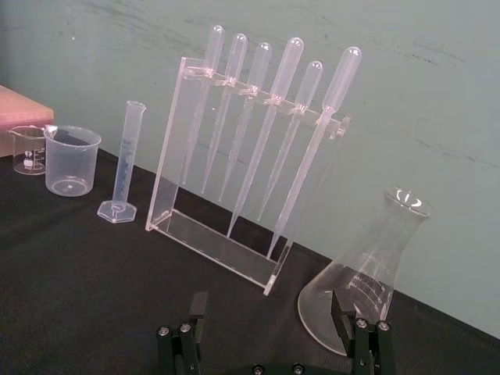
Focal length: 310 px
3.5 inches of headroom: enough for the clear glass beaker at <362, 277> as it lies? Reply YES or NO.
NO
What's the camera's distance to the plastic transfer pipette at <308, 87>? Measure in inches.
10.2 inches
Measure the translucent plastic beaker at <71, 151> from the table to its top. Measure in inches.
2.7 inches
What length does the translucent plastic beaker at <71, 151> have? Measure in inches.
3.3 inches
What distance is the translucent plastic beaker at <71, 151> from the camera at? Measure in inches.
12.8 inches
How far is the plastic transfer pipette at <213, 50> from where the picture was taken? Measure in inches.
10.8 inches
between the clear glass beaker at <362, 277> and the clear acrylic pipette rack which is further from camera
The clear acrylic pipette rack
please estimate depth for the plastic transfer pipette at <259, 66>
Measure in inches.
10.4 inches
